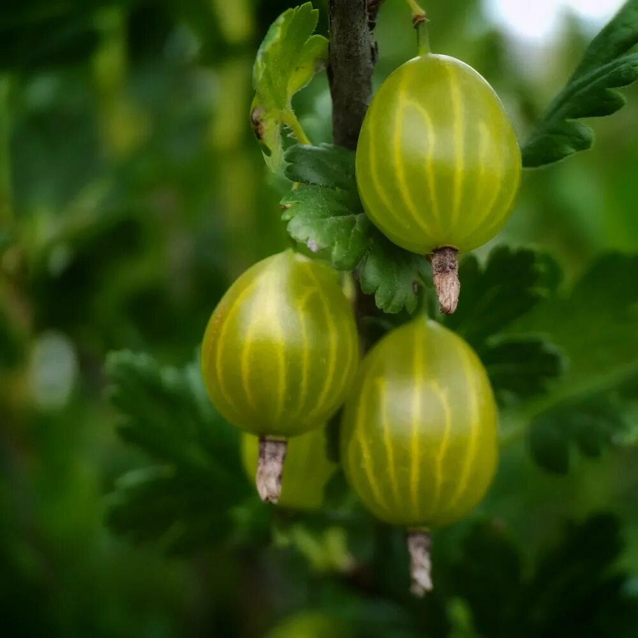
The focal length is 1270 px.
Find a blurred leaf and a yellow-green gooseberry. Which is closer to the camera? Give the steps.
Blurred leaf: at (181, 455), depth: about 18.2 cm
Yellow-green gooseberry: at (421, 434), depth: about 13.7 cm
Comparison: 13.7 < 18.2
Closer to the camera: yellow-green gooseberry
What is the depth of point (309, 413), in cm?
13.6
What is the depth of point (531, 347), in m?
0.16
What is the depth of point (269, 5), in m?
0.24
